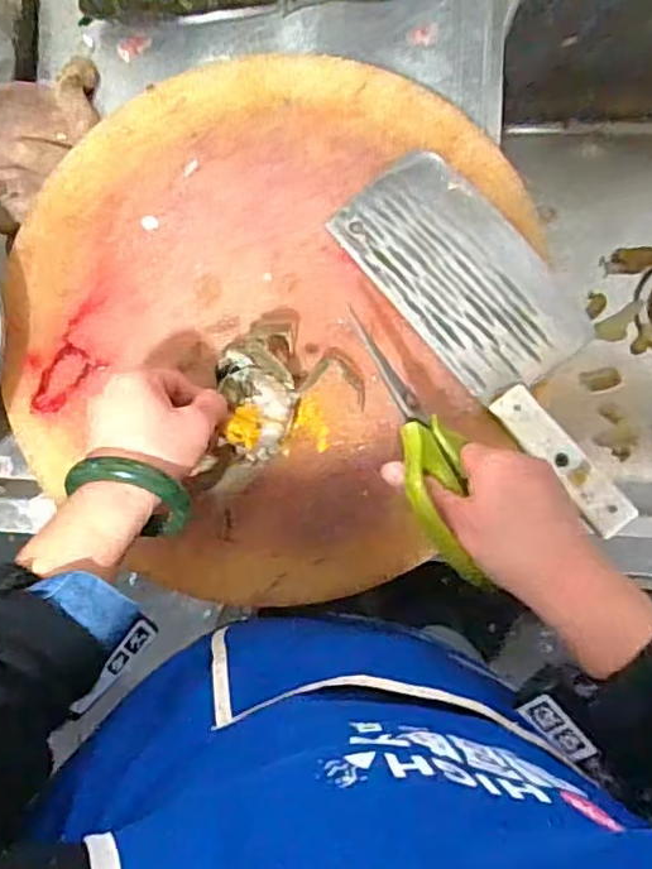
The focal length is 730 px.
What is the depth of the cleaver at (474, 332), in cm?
51.2
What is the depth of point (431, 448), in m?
0.447
